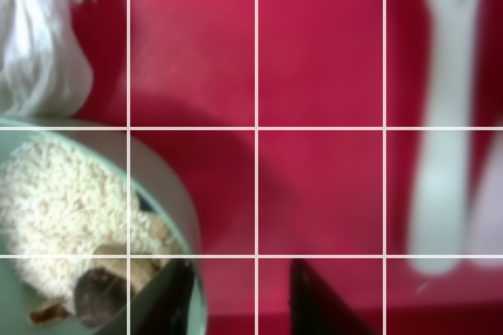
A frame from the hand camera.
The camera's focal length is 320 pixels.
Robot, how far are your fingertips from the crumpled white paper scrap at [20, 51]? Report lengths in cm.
9.3
